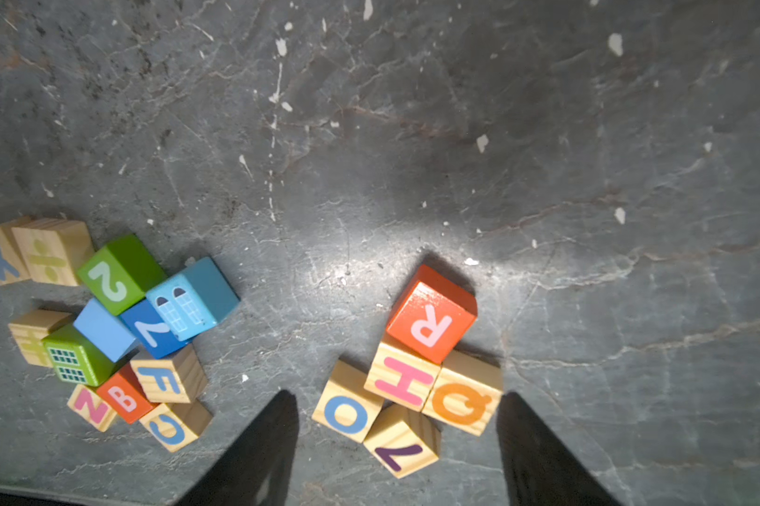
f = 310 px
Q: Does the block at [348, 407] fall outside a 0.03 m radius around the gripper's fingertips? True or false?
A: True
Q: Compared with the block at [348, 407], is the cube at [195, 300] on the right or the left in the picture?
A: Left
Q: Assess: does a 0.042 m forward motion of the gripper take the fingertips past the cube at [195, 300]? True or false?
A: False
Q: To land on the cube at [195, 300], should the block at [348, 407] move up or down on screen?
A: Up
